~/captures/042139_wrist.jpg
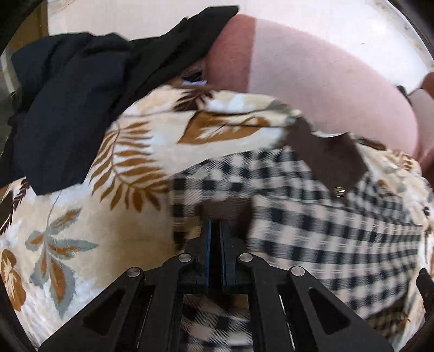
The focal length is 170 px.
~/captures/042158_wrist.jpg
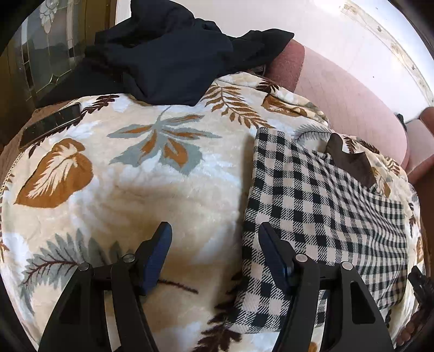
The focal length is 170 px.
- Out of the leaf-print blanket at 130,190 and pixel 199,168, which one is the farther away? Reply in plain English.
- Between the leaf-print blanket at 130,190 and pixel 199,168, the one lying at greater depth is pixel 199,168.
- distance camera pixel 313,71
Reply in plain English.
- The depth at pixel 313,71 is 36.9 cm.
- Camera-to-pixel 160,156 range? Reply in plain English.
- Pixel 160,156 lies at roughly 20.3 cm from the camera.
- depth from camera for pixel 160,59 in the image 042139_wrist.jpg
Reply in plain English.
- Looking through the camera, pixel 160,59 in the image 042139_wrist.jpg is about 23.1 cm away.
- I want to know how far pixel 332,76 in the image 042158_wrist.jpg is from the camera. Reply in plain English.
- The range from the camera to pixel 332,76 in the image 042158_wrist.jpg is 35.7 cm.
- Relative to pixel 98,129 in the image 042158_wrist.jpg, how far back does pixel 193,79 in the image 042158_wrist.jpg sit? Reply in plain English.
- Compared with pixel 98,129 in the image 042158_wrist.jpg, pixel 193,79 in the image 042158_wrist.jpg is farther from the lens by 3.7 cm.
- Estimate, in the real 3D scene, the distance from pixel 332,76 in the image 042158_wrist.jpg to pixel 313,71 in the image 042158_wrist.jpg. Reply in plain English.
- Straight-line distance, pixel 332,76 in the image 042158_wrist.jpg to pixel 313,71 in the image 042158_wrist.jpg: 7.5 cm.
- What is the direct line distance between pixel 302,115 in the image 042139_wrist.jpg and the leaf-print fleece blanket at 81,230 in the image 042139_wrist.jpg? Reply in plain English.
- A straight line from pixel 302,115 in the image 042139_wrist.jpg to the leaf-print fleece blanket at 81,230 in the image 042139_wrist.jpg would be 42.1 cm long.
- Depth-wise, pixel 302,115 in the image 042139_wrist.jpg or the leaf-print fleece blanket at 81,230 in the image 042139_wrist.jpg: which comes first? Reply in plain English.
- Between pixel 302,115 in the image 042139_wrist.jpg and the leaf-print fleece blanket at 81,230 in the image 042139_wrist.jpg, the one closer to the camera is the leaf-print fleece blanket at 81,230 in the image 042139_wrist.jpg.
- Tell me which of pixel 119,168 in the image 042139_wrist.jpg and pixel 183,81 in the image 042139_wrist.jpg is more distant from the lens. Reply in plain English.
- Of the pair pixel 119,168 in the image 042139_wrist.jpg and pixel 183,81 in the image 042139_wrist.jpg, the one farther out is pixel 183,81 in the image 042139_wrist.jpg.
